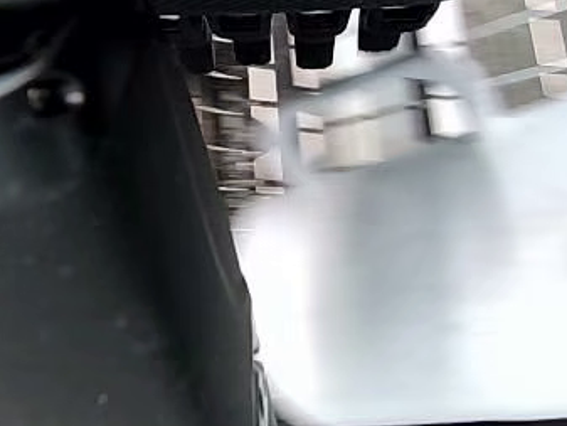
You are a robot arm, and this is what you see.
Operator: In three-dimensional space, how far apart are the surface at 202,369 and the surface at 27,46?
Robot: Approx. 1.6 inches
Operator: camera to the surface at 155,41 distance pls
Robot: Approx. 2.4 inches
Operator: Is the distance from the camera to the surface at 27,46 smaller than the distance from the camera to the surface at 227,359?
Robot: Yep
